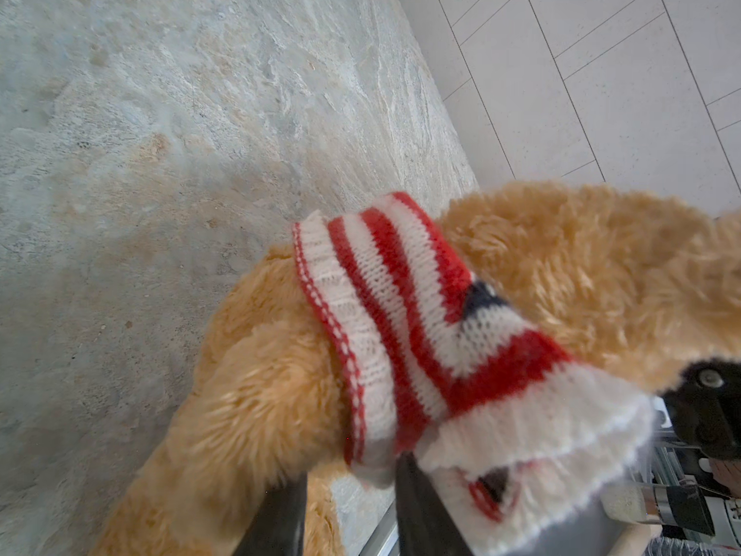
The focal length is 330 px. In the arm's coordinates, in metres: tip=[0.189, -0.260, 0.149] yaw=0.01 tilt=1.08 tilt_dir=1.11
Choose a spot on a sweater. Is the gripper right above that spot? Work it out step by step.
Sweater: at (395, 316)
Where the gripper would land: (347, 471)
Error right in the image ~ -0.009 m (measured parallel to the ground, though from here the point appears right of the landing spot)
Error up in the image ~ 0.034 m
Image right, in the arm's axes = (cos(yaw), sin(yaw)) = (cos(0.01), sin(0.01)) = (1.000, 0.010)
Image up, in the arm's axes = (-sin(yaw), cos(yaw)) = (-0.010, 1.000)
Move = error right * image right + error up * image up = -0.009 * (1.000, 0.010) + 0.034 * (-0.010, 1.000) = (-0.009, 0.034) m
Goal = tip + move = (0.189, -0.260) + (-0.009, 0.034) = (0.180, -0.226) m
Distance to move = sqrt((-0.009)**2 + 0.034**2) = 0.035 m
Lined up (within 0.02 m)? 0.035 >= 0.02, so no
